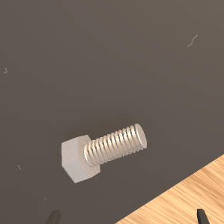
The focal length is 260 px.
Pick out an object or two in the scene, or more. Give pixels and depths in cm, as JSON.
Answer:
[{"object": "bolt", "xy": [99, 151], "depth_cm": 11.5}]

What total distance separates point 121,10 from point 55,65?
36mm

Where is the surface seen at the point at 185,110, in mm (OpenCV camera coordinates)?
(34, -1, 116)

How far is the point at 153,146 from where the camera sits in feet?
0.418

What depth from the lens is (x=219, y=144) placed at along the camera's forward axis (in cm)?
12.3

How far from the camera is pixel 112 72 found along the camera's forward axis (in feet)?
0.366

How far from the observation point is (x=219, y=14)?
0.311 ft

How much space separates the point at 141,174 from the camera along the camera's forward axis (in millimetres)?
137

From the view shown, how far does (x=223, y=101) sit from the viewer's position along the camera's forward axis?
0.366ft

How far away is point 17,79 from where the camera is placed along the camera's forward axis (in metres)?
0.119

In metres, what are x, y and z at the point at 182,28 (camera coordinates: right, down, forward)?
(0.028, -0.033, 0.099)

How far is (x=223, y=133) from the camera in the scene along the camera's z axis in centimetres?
11.9
